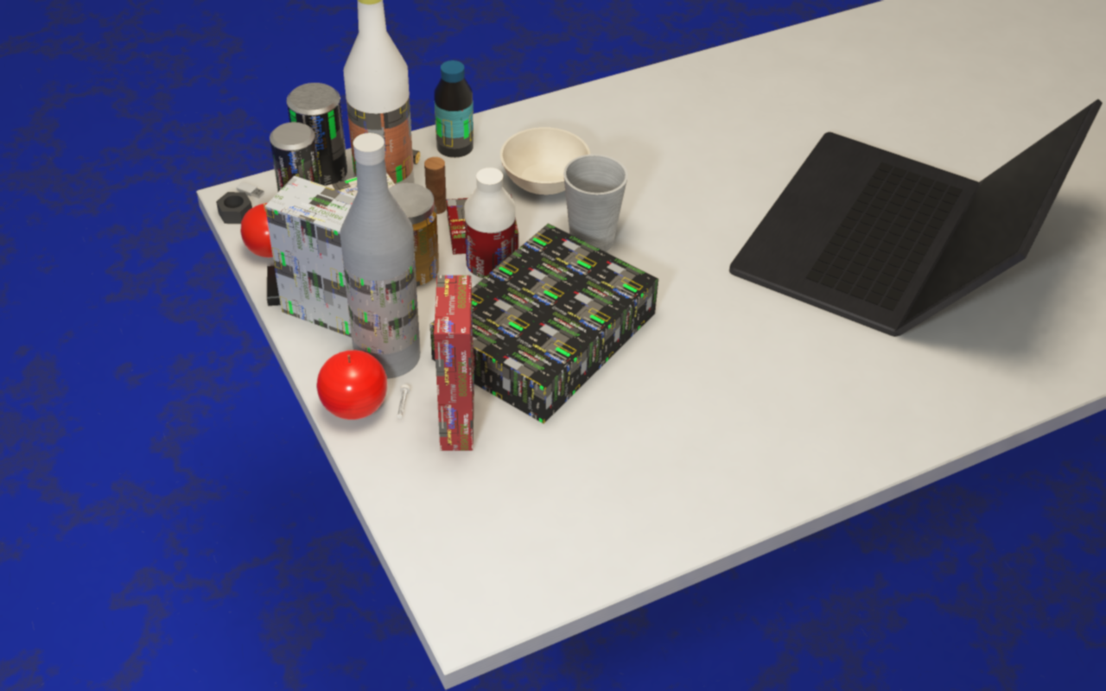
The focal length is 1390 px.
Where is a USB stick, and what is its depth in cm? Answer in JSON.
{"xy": [250, 189], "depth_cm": 177.6}
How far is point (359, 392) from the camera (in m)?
1.470
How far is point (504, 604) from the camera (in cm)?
135.4
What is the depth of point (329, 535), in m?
2.321
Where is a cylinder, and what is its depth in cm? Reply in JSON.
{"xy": [436, 181], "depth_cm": 172.4}
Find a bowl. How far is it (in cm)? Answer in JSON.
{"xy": [541, 158], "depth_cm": 183.3}
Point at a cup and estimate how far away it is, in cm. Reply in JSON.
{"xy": [594, 208], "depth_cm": 165.1}
